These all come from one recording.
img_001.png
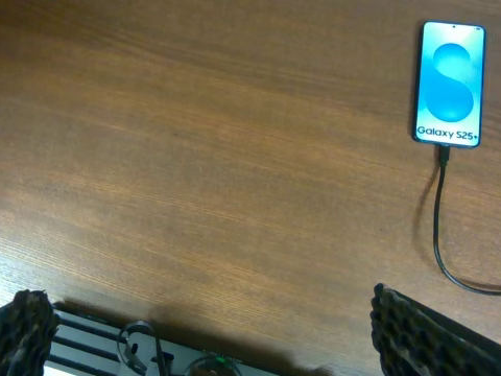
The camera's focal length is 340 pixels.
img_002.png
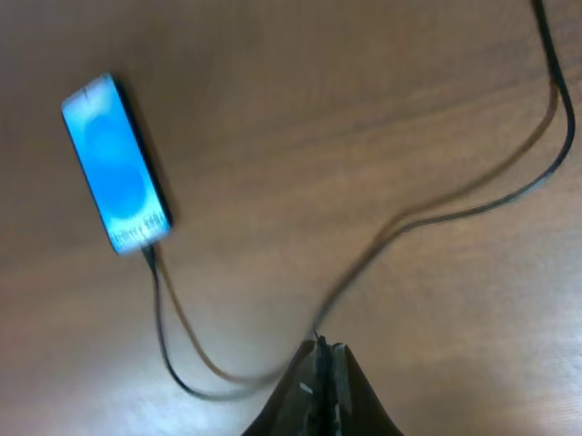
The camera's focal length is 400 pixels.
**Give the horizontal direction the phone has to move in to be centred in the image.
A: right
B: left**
A: right

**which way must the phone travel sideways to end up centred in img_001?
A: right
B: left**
B: left

